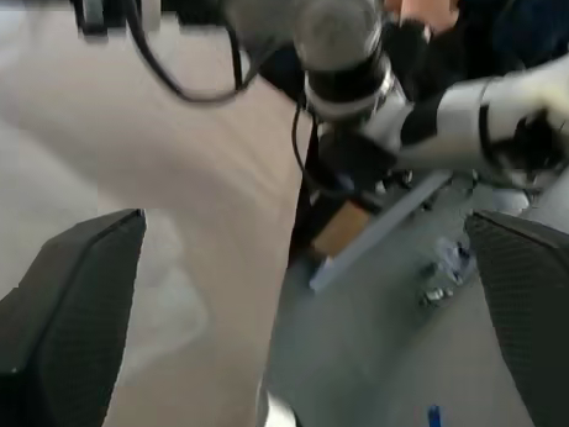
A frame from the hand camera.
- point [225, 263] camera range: 0.37 m
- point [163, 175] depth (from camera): 0.39 m
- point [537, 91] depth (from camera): 0.33 m
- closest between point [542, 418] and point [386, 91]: Point [542, 418]
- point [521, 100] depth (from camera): 0.34 m
